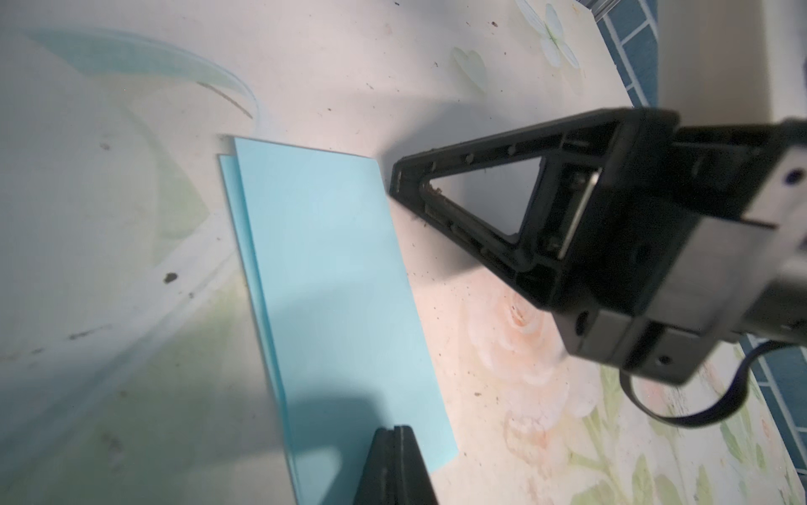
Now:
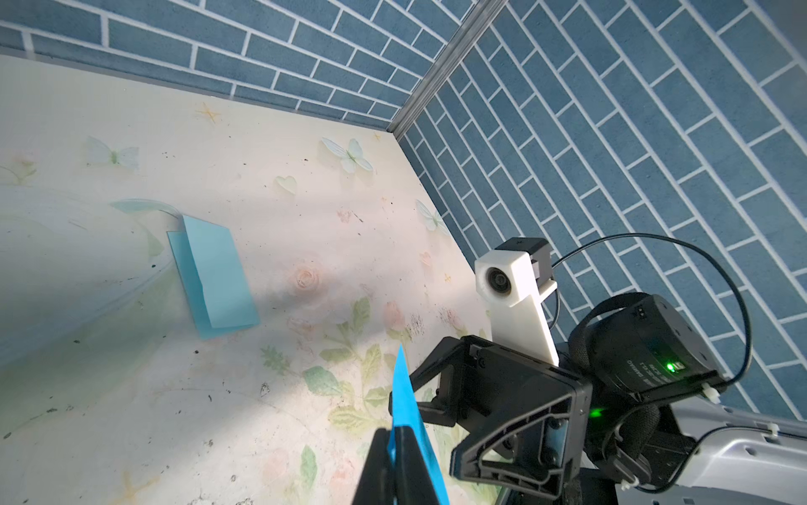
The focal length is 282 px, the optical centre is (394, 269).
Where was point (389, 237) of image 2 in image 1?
hidden
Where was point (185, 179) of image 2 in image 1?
[272, 9]
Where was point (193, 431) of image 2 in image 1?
out of view
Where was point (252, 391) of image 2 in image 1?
out of view
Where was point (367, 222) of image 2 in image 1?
hidden
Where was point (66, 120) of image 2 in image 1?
out of view
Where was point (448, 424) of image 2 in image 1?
out of view
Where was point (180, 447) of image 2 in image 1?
out of view
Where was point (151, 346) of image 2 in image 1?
out of view
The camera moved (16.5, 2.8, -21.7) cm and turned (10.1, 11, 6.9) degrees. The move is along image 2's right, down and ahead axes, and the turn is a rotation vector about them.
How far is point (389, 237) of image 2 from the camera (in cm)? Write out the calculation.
Match in image 1: hidden, so can't triangulate
Estimated depth ≈ 53.5 cm
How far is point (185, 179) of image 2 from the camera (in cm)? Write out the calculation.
Match in image 1: (272, 9)
Lens distortion: small, but non-square pixels can throw off triangulation
Estimated depth ≈ 34.1 cm
